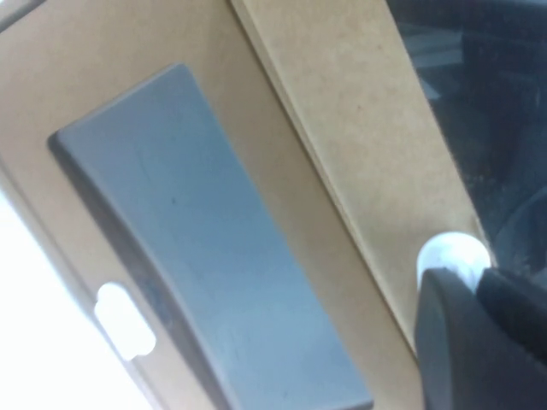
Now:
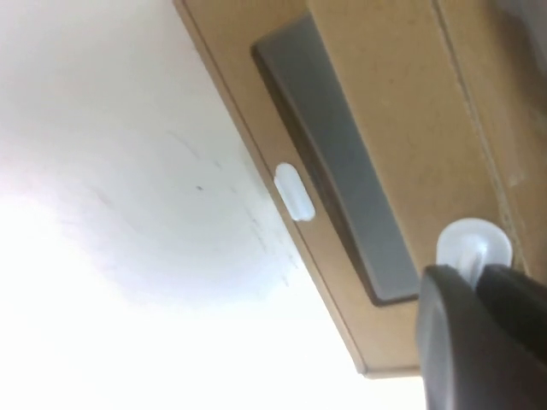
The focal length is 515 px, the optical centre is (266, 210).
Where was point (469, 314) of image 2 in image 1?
on the gripper
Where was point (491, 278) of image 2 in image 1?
on the gripper
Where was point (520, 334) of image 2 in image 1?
on the gripper
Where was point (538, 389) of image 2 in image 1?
on the gripper
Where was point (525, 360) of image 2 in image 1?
on the gripper
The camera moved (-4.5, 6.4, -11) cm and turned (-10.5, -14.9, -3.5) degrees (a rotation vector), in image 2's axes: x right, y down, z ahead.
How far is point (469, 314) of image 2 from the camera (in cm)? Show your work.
Match in image 1: it moves with the camera, so can't triangulate
Depth by eye ≈ 8.9 cm
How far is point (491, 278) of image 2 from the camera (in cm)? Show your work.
Match in image 1: it moves with the camera, so can't triangulate
Depth by eye ≈ 10.8 cm
